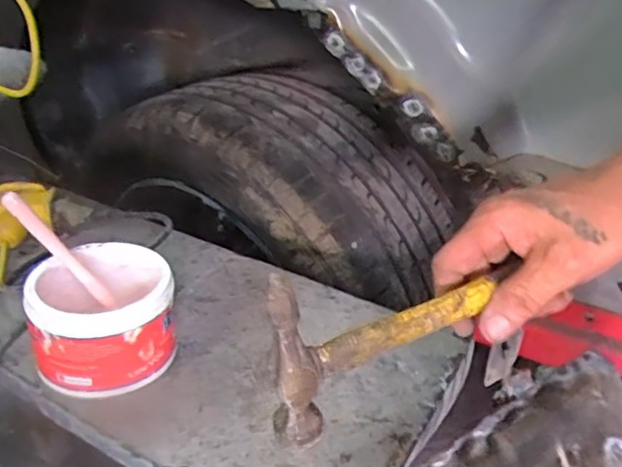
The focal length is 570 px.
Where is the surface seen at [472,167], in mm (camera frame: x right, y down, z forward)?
(156, -63, 554)

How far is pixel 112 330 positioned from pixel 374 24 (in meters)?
0.35

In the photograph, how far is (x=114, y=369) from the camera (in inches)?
16.30

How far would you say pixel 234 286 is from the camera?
56.2cm

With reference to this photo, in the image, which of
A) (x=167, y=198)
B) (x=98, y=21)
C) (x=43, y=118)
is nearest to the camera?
(x=167, y=198)

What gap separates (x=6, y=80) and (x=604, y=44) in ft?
1.92

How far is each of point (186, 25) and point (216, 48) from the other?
0.07 m

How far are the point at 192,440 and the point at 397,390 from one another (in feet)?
0.53

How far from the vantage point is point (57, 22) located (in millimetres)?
963

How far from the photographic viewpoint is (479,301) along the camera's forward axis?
337 mm

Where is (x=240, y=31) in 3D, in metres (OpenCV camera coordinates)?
(-0.131, -0.373, 1.064)

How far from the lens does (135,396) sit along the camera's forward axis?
1.412 feet

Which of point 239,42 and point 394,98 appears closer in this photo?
point 394,98

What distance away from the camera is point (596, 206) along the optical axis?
0.32 metres

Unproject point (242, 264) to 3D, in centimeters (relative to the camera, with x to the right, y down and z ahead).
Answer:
(-7.1, 3.2, 59.7)

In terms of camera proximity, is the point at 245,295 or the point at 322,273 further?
the point at 322,273

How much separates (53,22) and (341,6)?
0.64m

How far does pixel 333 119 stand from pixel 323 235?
0.20 m

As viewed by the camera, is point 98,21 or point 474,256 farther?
point 98,21

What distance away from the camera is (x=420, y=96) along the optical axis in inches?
20.82

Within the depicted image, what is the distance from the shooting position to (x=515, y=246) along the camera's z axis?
330 mm

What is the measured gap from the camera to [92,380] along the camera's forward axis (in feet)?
1.36

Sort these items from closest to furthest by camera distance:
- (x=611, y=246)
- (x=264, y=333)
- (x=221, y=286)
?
1. (x=611, y=246)
2. (x=264, y=333)
3. (x=221, y=286)
